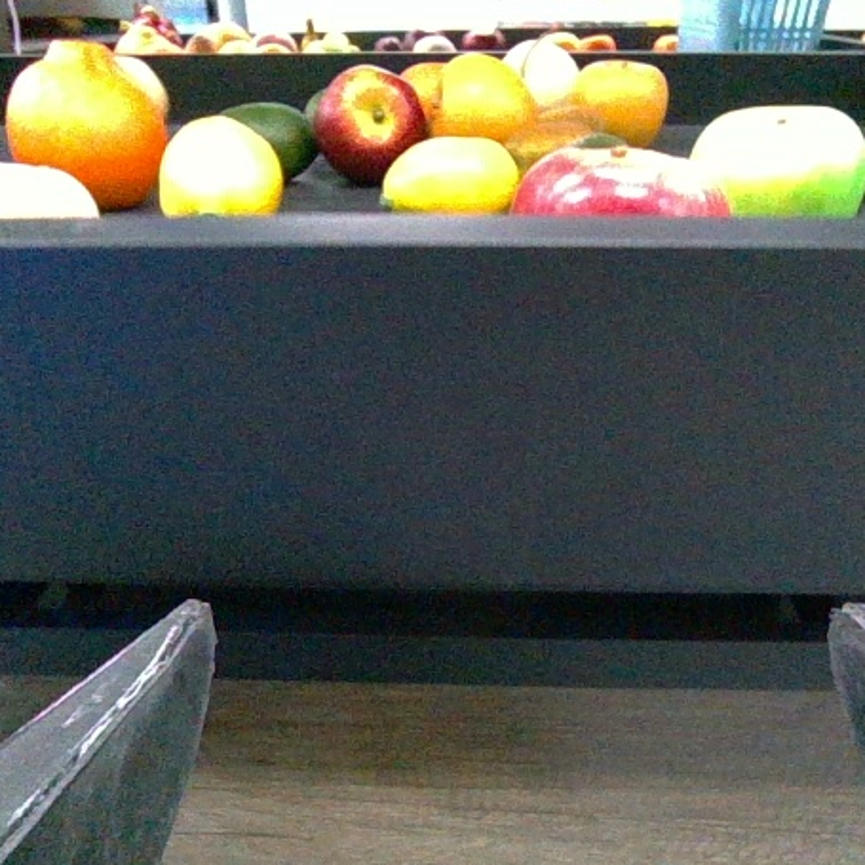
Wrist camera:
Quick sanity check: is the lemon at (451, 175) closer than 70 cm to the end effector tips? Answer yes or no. Yes
